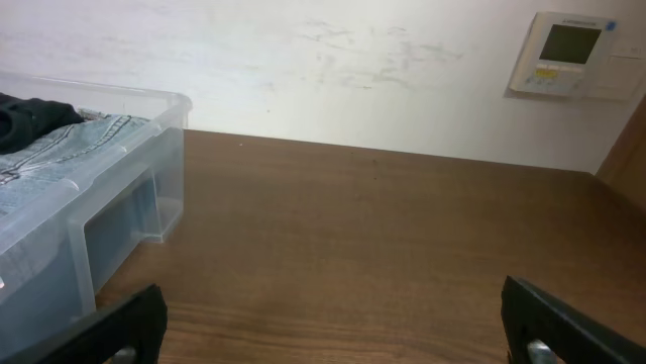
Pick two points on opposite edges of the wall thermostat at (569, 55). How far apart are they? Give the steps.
Actual size: about 13.7 cm
Opposite edges: (524, 49), (603, 60)
Apparent size = sqrt((603 - 524)^2 + (60 - 49)^2) = 80 px
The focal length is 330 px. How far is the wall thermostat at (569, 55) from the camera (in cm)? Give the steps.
Depth = focal length * actual size / apparent size = 330 * 13.7 / 80 = 56.5 cm
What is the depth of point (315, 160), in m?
0.560
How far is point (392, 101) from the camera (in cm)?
59.1
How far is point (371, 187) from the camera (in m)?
0.500
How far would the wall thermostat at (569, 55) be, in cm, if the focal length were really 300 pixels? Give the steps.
Depth = focal length * actual size / apparent size = 300 * 13.7 / 80 = 51.4 cm
